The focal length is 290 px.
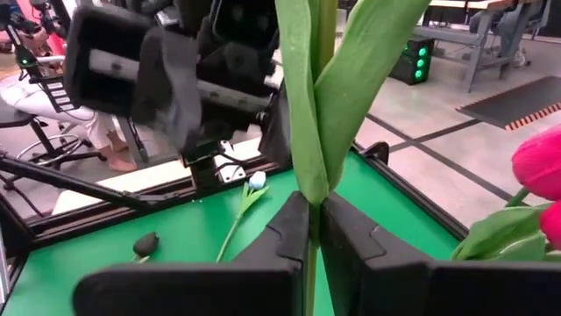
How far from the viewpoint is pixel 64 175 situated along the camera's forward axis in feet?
1.721

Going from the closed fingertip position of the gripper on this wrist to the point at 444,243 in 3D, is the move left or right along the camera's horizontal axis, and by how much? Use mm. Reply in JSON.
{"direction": "right", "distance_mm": 268}

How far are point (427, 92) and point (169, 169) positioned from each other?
3.011 meters

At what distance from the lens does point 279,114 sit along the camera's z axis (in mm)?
199

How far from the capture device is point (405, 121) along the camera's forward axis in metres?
2.542

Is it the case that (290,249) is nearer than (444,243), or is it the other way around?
(290,249)

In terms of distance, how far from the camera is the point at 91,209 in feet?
2.056

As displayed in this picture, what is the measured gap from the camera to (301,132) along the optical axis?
0.096 metres

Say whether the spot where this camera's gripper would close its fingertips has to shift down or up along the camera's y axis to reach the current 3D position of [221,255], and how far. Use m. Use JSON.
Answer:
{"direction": "down", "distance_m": 0.157}

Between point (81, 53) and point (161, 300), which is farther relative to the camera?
point (81, 53)

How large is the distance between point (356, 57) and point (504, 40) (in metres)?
3.811

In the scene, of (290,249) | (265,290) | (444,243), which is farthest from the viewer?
(444,243)

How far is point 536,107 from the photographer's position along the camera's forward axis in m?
2.491

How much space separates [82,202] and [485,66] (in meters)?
3.565

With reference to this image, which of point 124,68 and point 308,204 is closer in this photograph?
point 308,204

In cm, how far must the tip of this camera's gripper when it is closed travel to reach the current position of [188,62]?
11.4

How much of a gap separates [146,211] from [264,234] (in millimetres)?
621

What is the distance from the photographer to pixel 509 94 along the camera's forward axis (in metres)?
2.752

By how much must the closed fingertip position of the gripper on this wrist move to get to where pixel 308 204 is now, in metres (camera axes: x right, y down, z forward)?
(-0.001, -0.003, -0.017)

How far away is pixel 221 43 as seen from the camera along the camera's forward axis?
181 millimetres

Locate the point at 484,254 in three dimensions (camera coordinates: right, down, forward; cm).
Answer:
(14.4, 6.9, 19.8)

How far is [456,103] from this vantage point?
2722 mm

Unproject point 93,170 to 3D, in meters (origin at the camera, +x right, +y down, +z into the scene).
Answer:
(-1.499, 0.115, 2.278)

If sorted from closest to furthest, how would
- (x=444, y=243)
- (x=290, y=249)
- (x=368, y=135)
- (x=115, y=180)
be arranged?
(x=290, y=249) → (x=444, y=243) → (x=115, y=180) → (x=368, y=135)

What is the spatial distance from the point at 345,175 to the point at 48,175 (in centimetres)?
58.8

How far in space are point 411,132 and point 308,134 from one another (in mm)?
2551

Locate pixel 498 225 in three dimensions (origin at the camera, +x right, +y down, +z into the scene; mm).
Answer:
(140, 44, 180)
